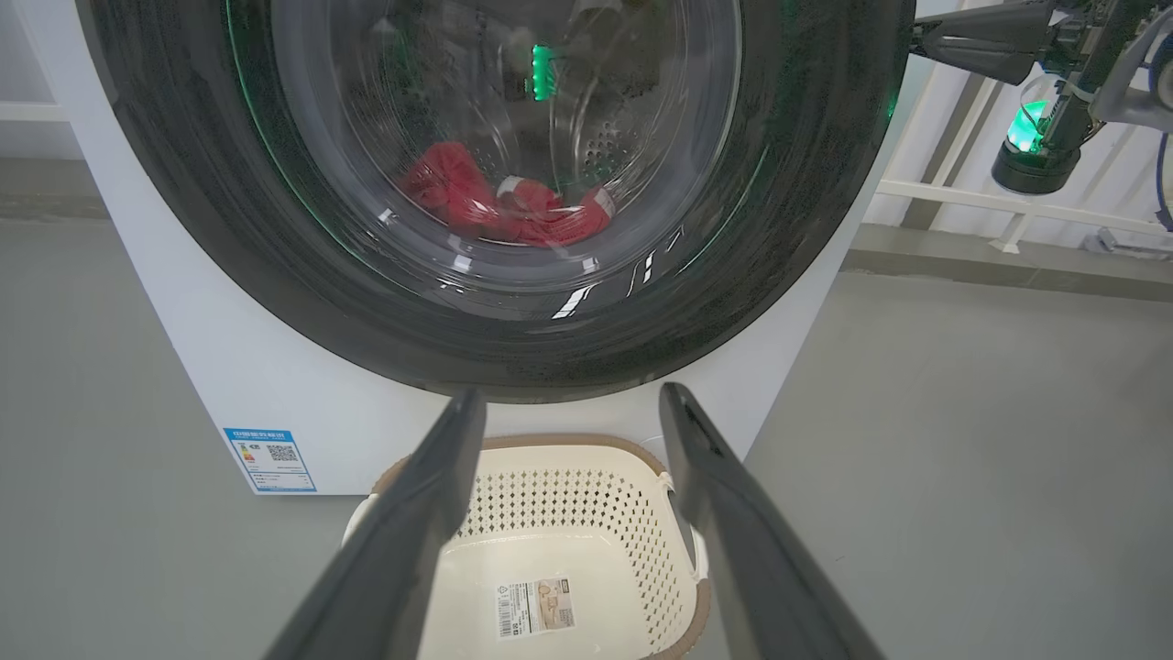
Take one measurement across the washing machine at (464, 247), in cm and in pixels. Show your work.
Actual span ~ 56.7 cm
Edges: (126, 247), (847, 247)
Span in the image = 847 - 126 = 721 px
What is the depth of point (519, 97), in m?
0.375
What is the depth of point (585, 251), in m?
0.393
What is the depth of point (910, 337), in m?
0.975
